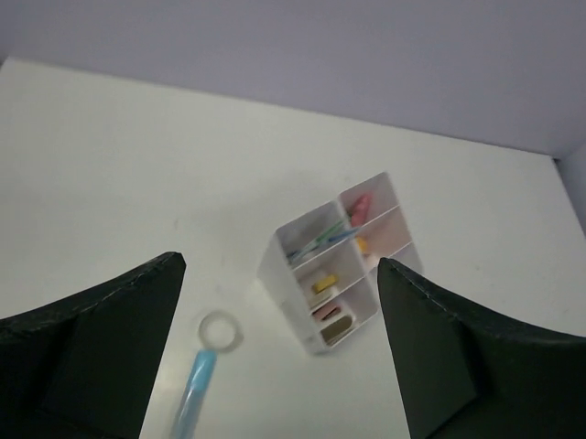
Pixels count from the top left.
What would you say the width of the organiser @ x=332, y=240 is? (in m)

Best guess: 0.210 m.

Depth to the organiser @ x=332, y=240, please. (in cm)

45.7 cm.

